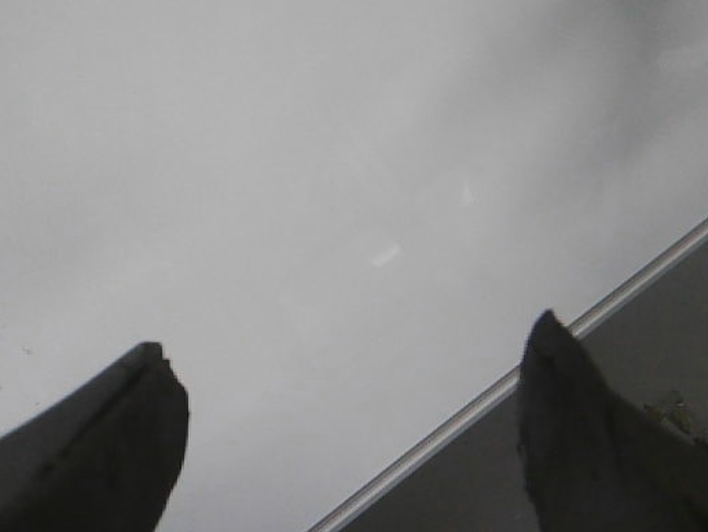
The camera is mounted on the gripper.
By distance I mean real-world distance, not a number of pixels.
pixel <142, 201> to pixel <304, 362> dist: 14 centimeters.
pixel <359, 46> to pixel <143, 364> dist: 26 centimeters.
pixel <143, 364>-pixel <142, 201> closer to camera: Pixel <143, 364>.
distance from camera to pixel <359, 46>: 33 centimeters.
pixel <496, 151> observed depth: 39 centimeters.
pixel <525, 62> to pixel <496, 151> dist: 5 centimeters.
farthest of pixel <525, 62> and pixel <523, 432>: Pixel <525, 62>.
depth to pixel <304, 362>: 40 centimeters.
